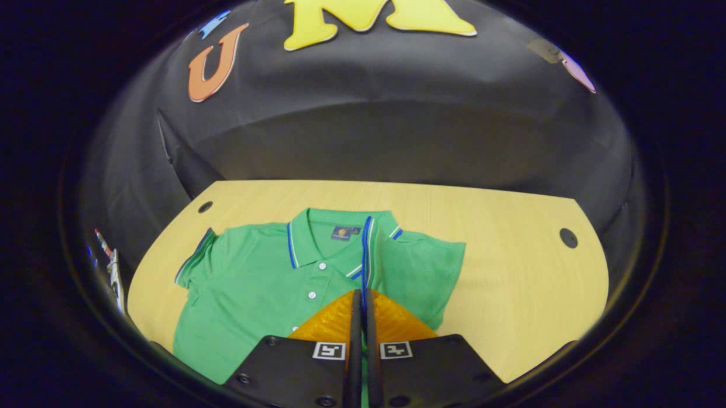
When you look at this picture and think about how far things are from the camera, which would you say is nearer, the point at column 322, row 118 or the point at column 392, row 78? Closer: the point at column 392, row 78
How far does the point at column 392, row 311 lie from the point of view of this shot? I'd estimate 10.0 cm.
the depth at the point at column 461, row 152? The camera is 29.5 cm from the point at column 461, row 152.
